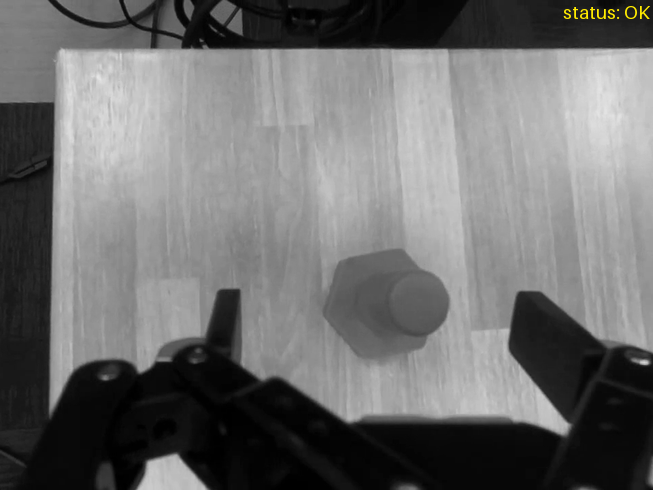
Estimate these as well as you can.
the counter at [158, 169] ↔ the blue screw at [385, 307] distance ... 12 cm
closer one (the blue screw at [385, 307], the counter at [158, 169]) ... the blue screw
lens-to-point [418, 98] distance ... 25 cm
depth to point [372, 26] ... 39 cm
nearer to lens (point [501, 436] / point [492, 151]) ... point [501, 436]
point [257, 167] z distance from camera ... 23 cm
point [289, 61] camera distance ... 24 cm
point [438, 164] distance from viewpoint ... 24 cm
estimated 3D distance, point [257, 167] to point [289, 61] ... 5 cm
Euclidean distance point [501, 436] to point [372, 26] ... 35 cm
